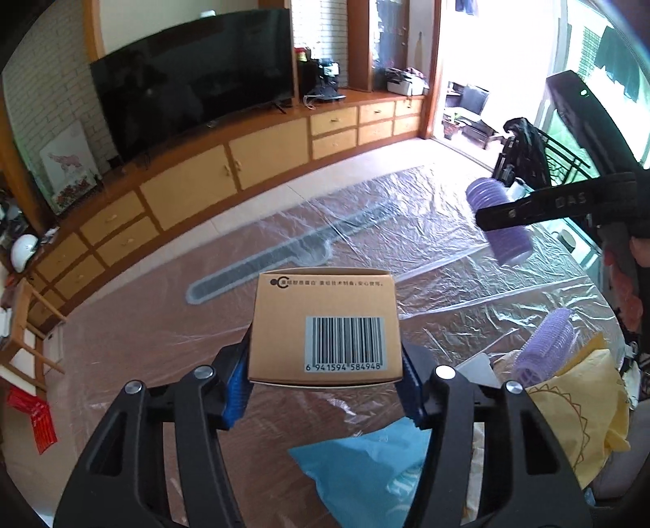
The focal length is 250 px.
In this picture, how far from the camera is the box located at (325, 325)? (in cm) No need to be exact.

The box located at (325, 325) sits about 9 centimetres away.

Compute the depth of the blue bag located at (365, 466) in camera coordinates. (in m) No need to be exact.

Roughly 0.10 metres from the viewpoint.

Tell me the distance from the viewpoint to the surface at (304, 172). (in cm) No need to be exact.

174 centimetres, roughly.

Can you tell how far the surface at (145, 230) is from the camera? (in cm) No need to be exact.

124 centimetres.

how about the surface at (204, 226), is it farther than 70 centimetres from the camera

Yep

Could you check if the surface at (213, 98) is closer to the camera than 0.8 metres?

Nope

